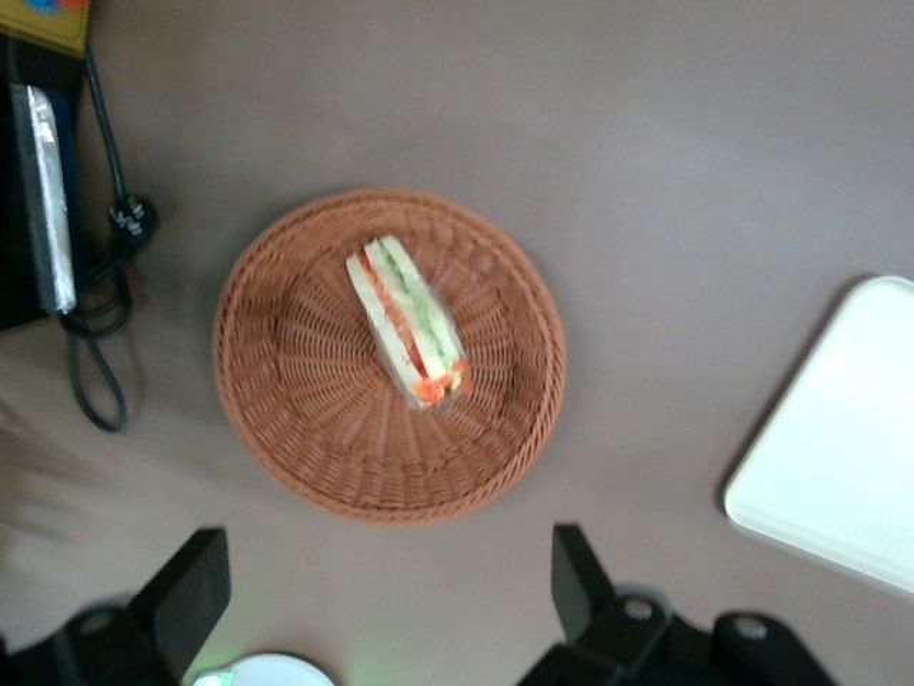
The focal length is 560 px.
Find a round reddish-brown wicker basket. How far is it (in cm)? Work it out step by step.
Pixel: (286, 413)
Opposite edges: (213, 356), (564, 356)
Size in the image = 564 - 213 = 351 px
Real size ≈ 29.1 cm
Distance = focal length · real size / size in the image = 560 · 29.1 / 351 = 46.4 cm
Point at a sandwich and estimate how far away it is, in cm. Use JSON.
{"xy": [407, 323], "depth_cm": 40.2}
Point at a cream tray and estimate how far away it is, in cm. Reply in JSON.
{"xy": [843, 445], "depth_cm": 51.9}
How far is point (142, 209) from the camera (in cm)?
46.3
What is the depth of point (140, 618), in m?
0.110
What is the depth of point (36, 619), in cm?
61.4
